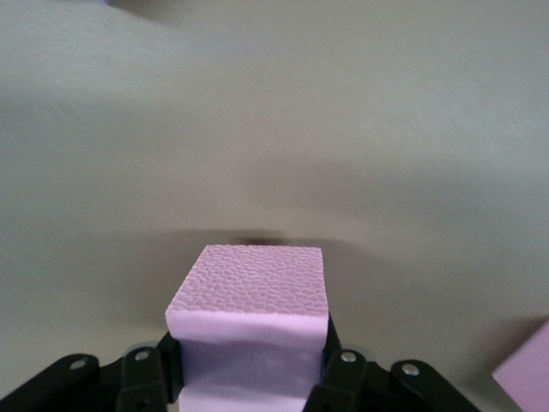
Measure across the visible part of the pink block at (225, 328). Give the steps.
True size ≈ 5.7 cm
Edge pixels: (168, 328), (327, 328)
Size in the image = 327 − 168 = 159 px
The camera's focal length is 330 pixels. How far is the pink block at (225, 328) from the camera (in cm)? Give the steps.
Distance = focal length × true size / size in the image = 330 × 5.7 / 159 = 11.8 cm
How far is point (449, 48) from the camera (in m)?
0.183
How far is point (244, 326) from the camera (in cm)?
11.6
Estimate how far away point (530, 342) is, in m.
0.233
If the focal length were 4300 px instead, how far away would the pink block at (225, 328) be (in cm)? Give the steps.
Distance = focal length × true size / size in the image = 4300 × 5.7 / 159 = 154.2 cm
